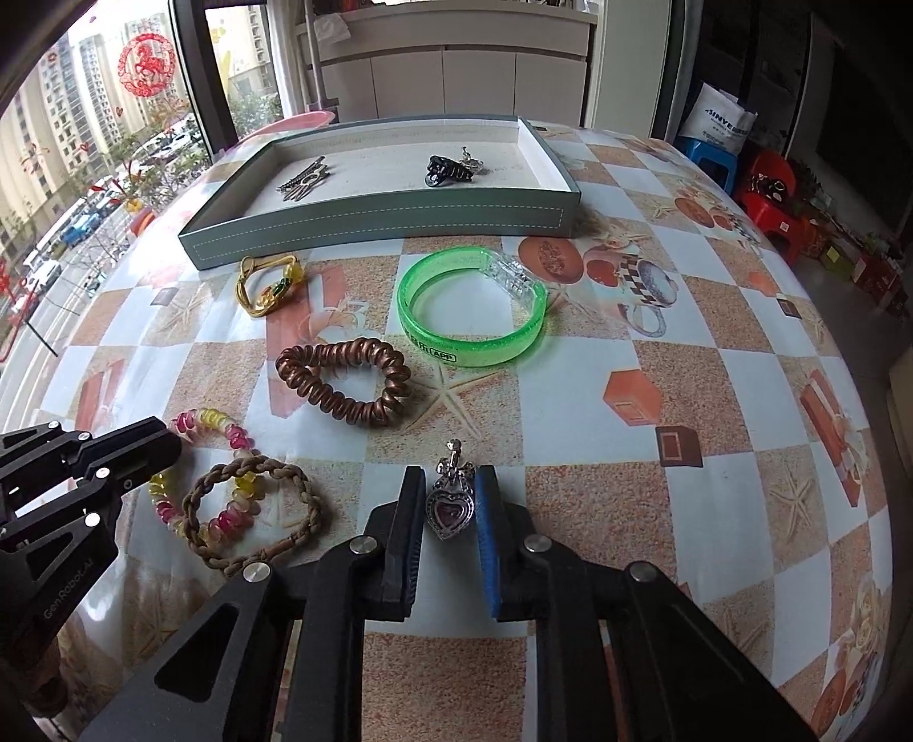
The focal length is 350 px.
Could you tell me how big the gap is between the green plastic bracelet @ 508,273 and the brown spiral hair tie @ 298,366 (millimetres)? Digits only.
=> 11
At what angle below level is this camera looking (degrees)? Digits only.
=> 55
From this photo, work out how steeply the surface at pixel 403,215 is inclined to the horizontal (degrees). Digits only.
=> 88
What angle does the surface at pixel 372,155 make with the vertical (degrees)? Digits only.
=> 88
